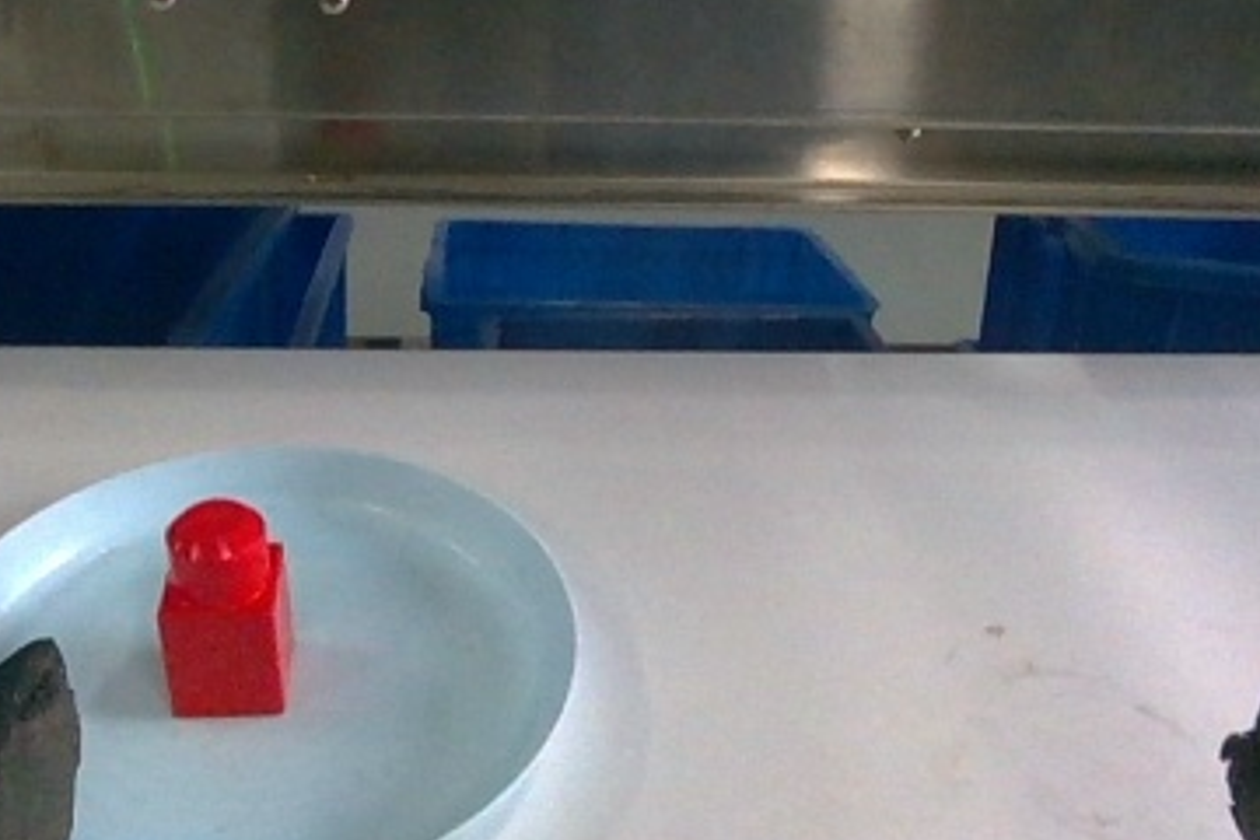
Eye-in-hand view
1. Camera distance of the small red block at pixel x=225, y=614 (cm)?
roughly 36.3 centimetres
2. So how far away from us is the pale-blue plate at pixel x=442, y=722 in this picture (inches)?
roughly 15.1 inches
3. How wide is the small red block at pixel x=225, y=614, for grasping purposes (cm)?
roughly 3.5 centimetres
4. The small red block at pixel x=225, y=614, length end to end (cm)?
roughly 6.1 centimetres
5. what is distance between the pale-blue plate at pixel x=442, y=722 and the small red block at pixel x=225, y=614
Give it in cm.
roughly 6.8 centimetres
